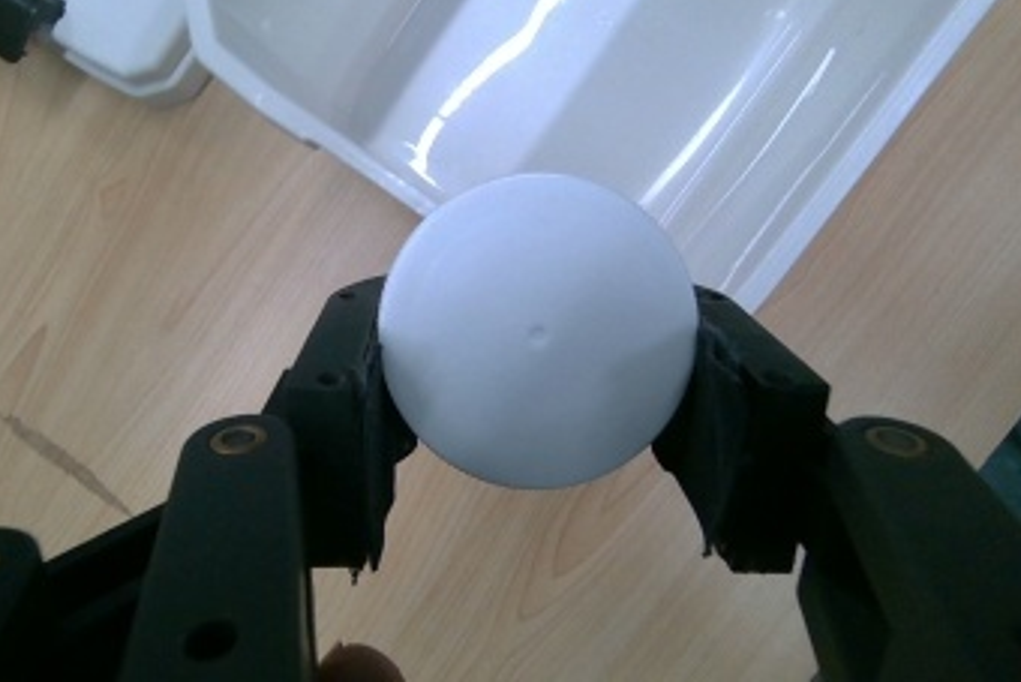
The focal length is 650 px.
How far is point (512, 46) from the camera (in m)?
0.296
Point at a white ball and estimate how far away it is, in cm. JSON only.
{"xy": [542, 310], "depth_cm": 8.8}
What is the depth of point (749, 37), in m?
0.287
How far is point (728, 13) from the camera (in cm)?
28.7
